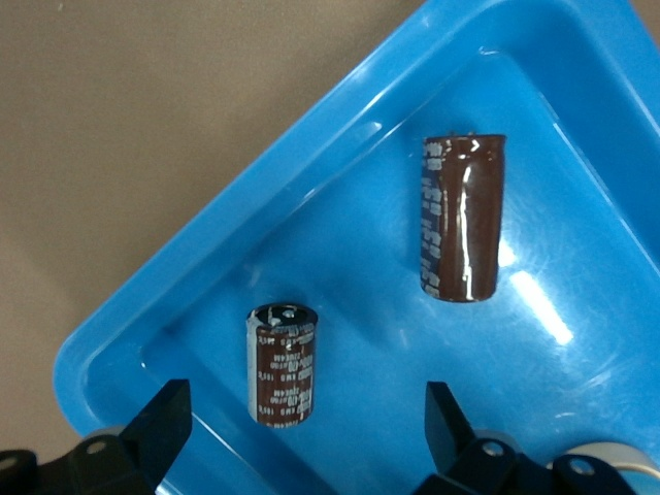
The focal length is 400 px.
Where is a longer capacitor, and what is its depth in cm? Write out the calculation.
Position in the image: (463, 217)
Opposite edges: (458, 302), (464, 135)
Apparent size = sqrt((464 - 458)^2 + (302 - 135)^2) = 167 px
True size: about 6.0 cm
Distance = focal length * true size / apparent size = 400 * 6.0 / 167 = 14.4 cm
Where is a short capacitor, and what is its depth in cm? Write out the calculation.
Position in the image: (283, 362)
Opposite edges: (282, 303), (282, 428)
Apparent size = 428 - 303 = 125 px
True size: about 5.2 cm
Distance = focal length * true size / apparent size = 400 * 5.2 / 125 = 16.6 cm
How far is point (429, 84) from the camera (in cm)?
14.8
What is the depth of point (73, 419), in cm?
17.1
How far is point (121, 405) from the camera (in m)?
0.18
